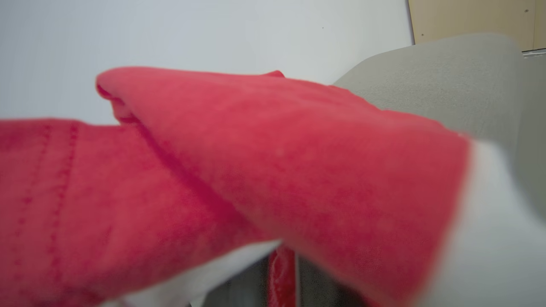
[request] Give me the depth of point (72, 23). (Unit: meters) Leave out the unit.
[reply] 0.391
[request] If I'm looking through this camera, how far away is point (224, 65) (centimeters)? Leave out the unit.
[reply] 60.3
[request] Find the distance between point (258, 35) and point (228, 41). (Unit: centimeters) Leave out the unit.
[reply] 10.5
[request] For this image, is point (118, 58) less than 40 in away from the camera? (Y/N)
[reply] Y
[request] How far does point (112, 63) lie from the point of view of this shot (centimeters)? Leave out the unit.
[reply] 44.5
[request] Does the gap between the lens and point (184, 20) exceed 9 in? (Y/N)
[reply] Y
